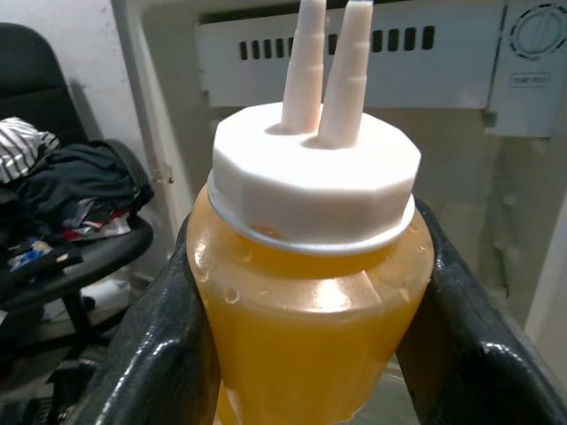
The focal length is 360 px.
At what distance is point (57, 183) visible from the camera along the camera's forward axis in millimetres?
958

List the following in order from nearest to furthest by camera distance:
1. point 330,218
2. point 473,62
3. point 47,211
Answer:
point 330,218
point 473,62
point 47,211

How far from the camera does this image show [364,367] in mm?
64

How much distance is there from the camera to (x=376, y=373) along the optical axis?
7.0cm

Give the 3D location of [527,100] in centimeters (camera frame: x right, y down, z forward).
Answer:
(20.9, -9.4, 29.9)

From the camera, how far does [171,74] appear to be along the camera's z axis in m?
0.42

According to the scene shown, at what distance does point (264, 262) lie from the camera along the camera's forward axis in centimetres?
5.9

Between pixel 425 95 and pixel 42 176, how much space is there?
995 mm

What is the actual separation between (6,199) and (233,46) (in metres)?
0.80

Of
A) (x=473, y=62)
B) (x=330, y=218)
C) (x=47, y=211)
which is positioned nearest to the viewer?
(x=330, y=218)

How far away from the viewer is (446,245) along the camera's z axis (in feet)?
0.22

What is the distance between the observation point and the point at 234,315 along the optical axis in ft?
0.19

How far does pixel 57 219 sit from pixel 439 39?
39.01 inches

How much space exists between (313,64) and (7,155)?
1.12 metres

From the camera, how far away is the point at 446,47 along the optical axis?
1.025ft

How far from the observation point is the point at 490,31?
0.29 meters

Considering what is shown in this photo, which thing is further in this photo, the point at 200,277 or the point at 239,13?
the point at 239,13

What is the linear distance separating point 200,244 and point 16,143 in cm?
113.4

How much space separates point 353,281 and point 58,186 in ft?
3.59

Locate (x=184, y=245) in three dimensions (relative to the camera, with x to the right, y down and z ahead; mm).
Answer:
(-19, 7, 68)

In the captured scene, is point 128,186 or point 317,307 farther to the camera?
point 128,186

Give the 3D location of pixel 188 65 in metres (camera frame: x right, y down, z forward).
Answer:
(-0.117, -0.179, 0.437)

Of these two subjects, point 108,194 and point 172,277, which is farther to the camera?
point 108,194
